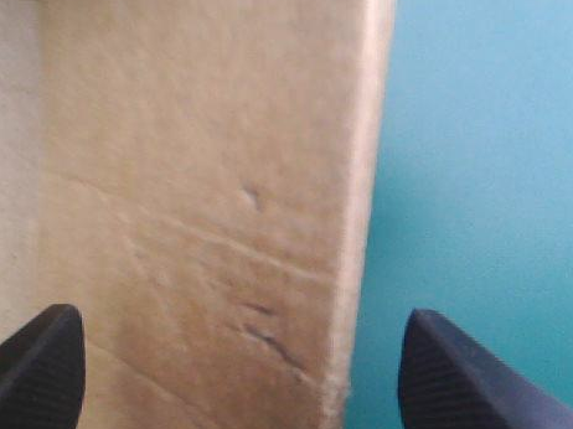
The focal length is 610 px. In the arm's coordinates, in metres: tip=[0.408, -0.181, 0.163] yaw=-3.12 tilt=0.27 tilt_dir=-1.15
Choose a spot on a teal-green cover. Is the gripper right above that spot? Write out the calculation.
Teal-green cover: at (489, 236)
Where the gripper would land: (265, 256)
Offset right in the picture ≈ 0.071 m
Offset up in the picture ≈ 0.010 m
Picture right, in the arm's axes = (cos(yaw), sin(yaw)) = (cos(-3.12), sin(-3.12)) = (-1.000, -0.022)
Picture up, in the arm's axes = (-sin(yaw), cos(yaw)) = (0.022, -1.000)
Move = offset right × picture right + offset up × picture up = 0.071 × (-1.000, -0.022) + 0.010 × (0.022, -1.000) = (-0.071, -0.012) m
New position = tip + move = (0.408, -0.181) + (-0.071, -0.012) = (0.337, -0.193) m
Length of the move = √((-0.071)² + (-0.012)²) = 0.072 m
Lined up (within 0.02 m)? 0.072 ≥ 0.02, so no
